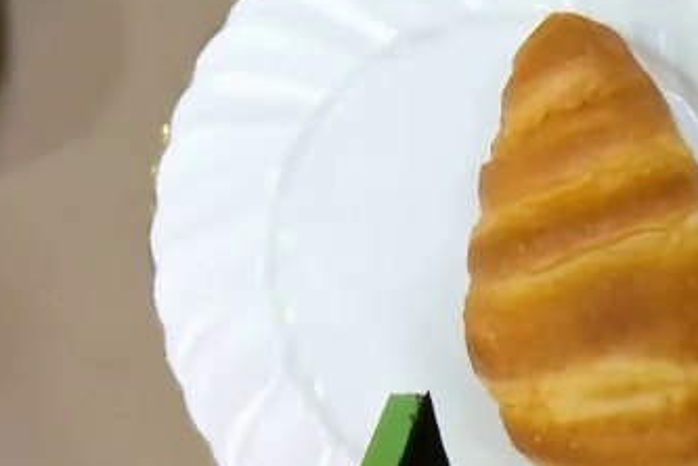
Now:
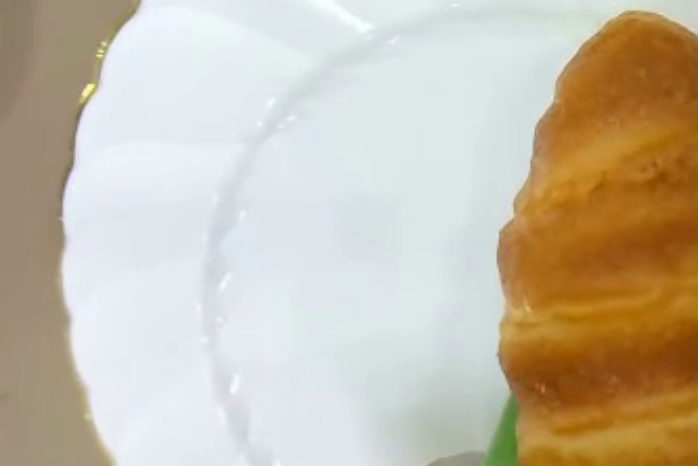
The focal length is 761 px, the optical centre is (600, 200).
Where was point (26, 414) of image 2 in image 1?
[98, 376]
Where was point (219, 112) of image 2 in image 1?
[282, 101]
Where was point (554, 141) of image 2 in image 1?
[514, 94]
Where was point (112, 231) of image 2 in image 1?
[193, 198]
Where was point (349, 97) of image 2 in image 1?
[378, 85]
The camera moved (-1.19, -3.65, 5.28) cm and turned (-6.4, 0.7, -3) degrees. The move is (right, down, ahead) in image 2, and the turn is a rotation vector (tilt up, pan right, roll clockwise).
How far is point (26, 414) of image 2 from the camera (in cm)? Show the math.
In image 1: (98, 376)
Lens distortion: too large to triangulate
Estimated depth ≈ 17.8 cm
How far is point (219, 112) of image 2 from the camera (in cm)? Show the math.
In image 1: (282, 101)
Lens distortion: too large to triangulate
Estimated depth ≈ 14.2 cm
